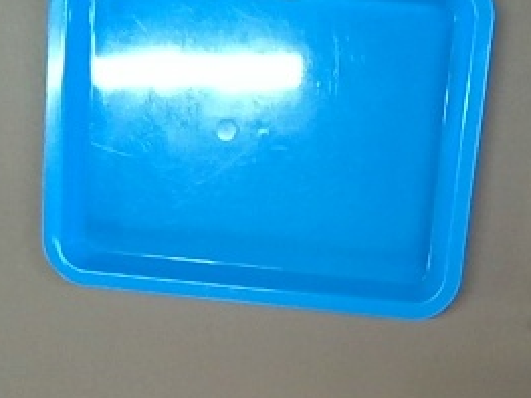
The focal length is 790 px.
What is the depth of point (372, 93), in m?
0.610
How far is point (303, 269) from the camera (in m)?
0.639
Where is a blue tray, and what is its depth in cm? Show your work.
Position in the image: (265, 114)
Opposite edges: (47, 103), (476, 147)
Size in the image = sqrt((476 - 47)^2 + (147 - 103)^2) = 431 px
Physical size: about 33.0 cm
Distance from the camera = focal length * physical size / size in the image = 790 * 33.0 / 431 = 60.5 cm
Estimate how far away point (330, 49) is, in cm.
60.7
